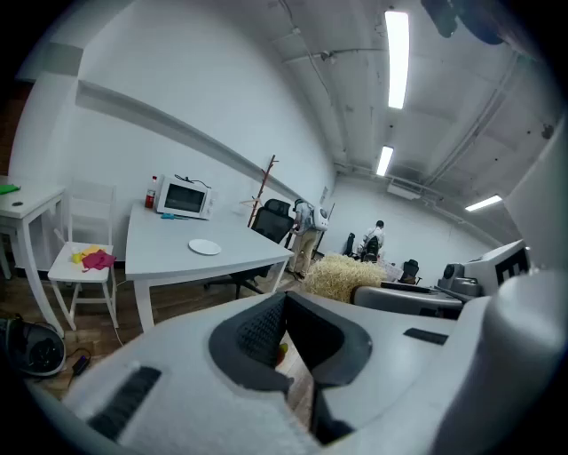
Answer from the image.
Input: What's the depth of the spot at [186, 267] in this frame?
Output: 39 cm
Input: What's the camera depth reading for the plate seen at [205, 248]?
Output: 56 cm
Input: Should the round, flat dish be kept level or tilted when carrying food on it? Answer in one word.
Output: Level
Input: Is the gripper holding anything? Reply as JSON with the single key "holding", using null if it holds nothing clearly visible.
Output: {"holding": null}
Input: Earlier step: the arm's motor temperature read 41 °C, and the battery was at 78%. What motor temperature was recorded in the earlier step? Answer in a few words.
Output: 41 °C
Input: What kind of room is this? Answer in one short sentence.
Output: It is an indoor workspace with white walls, tables and ceiling lights.
